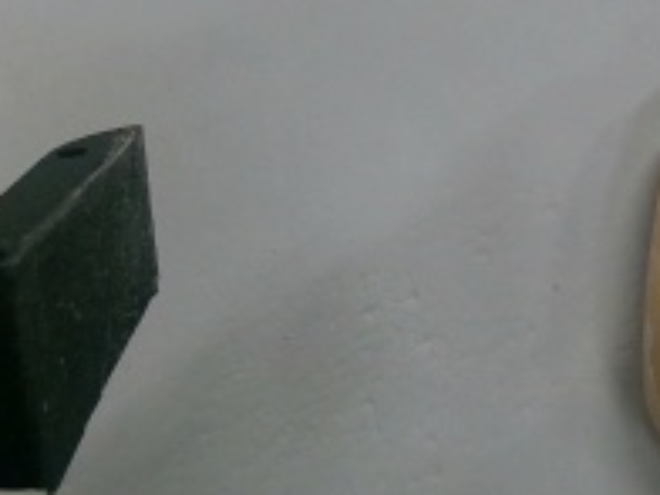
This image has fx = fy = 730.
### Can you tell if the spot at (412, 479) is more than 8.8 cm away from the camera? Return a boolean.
true

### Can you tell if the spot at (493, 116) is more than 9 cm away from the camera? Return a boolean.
true

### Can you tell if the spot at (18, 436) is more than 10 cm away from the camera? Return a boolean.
false

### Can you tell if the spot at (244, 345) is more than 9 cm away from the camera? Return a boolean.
true

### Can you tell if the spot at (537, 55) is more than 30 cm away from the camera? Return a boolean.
false

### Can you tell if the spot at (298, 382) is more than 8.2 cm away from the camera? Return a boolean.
true

